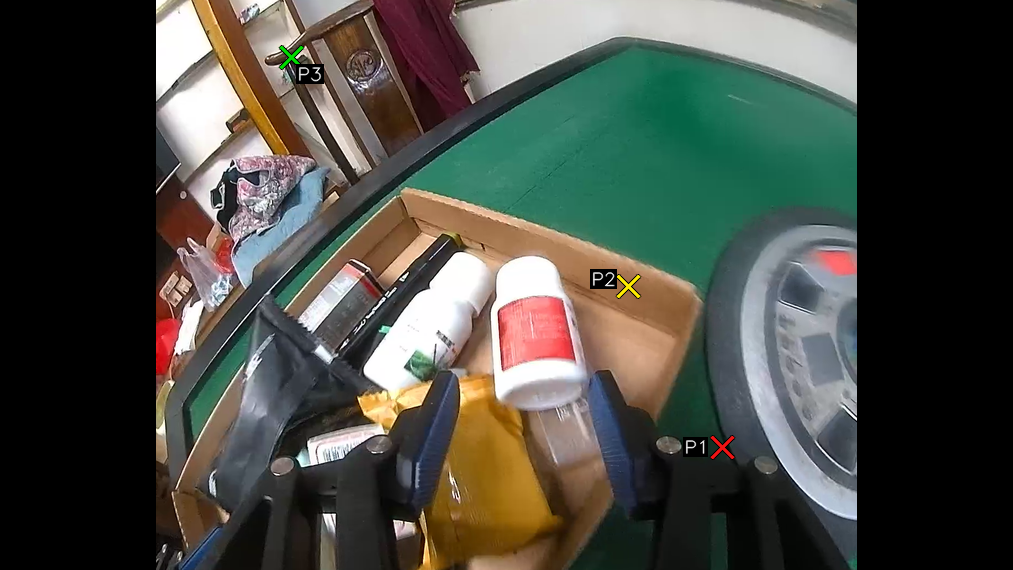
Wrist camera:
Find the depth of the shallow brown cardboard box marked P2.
About 0.144 m
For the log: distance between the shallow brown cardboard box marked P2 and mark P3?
About 0.984 m
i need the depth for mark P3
About 0.611 m
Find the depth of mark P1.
About 0.112 m
